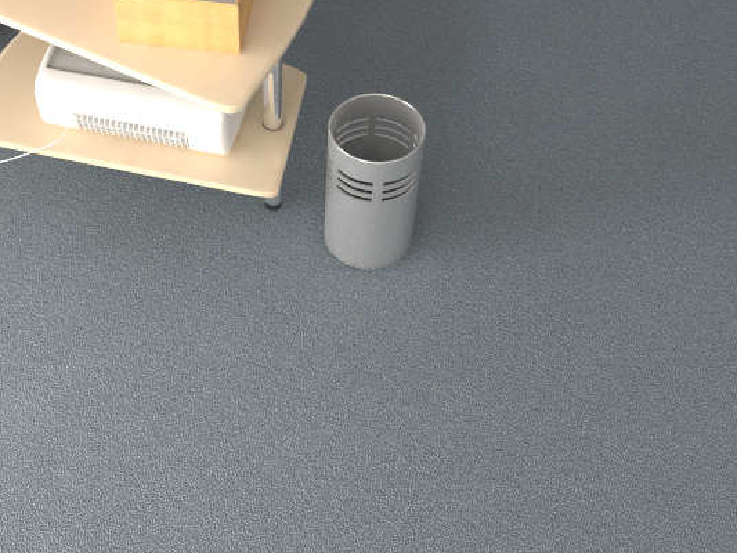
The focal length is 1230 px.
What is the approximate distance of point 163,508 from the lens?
2469 mm

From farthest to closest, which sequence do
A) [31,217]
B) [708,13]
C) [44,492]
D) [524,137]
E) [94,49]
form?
1. [708,13]
2. [524,137]
3. [31,217]
4. [44,492]
5. [94,49]

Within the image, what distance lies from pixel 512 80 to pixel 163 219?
1.01 m

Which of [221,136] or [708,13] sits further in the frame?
[708,13]

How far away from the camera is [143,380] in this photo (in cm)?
264

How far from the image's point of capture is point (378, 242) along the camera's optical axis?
2.78m

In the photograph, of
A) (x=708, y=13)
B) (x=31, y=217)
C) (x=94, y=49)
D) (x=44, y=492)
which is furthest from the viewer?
(x=708, y=13)

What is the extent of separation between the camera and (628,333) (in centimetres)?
279

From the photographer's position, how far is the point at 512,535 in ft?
8.14

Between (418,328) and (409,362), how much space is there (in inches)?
3.7

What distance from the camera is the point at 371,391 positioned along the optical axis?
2.66m

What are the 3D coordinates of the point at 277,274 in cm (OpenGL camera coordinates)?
(-21, 1, -283)

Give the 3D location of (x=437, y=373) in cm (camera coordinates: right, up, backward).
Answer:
(15, -21, -270)

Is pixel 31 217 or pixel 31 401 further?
pixel 31 217

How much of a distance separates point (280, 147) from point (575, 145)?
0.84 metres

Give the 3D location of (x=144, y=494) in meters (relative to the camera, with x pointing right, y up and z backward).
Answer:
(-0.45, -0.44, -2.48)

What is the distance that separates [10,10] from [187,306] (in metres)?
0.81

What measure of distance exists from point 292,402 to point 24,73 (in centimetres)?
99

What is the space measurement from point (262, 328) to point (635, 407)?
0.82m

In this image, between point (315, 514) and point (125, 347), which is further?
point (125, 347)

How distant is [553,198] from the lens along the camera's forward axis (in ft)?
9.91

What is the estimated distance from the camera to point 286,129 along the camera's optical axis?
107 inches

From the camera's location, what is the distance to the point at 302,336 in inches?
108
